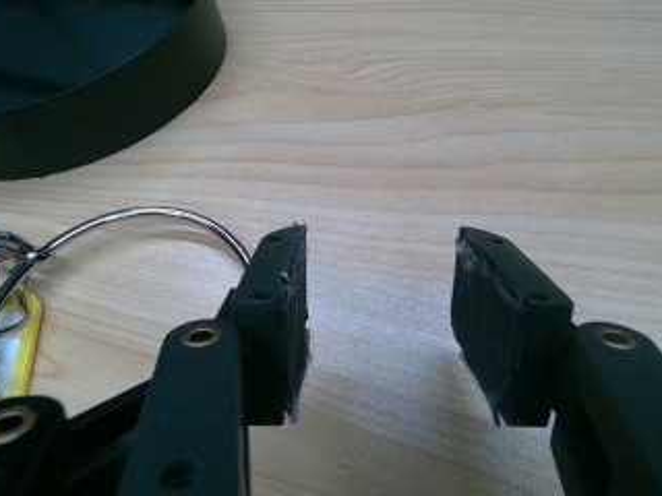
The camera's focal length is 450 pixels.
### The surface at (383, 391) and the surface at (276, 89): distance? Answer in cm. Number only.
14

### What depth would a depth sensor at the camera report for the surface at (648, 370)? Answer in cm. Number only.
6

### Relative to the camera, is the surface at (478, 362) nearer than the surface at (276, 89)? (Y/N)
Y.

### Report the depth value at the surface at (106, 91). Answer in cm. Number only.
17

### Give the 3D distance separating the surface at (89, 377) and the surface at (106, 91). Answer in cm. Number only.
10

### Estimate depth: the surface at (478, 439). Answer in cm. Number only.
11

